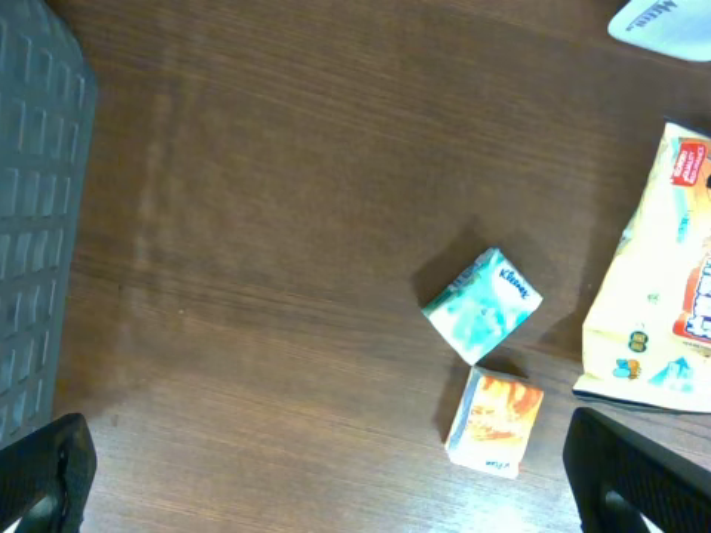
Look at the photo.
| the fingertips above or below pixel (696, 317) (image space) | below |
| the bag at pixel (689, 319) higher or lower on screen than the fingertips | higher |
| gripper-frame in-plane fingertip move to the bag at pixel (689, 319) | 10 inches right, 4 inches down |
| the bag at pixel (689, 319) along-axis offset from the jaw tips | 8 inches |
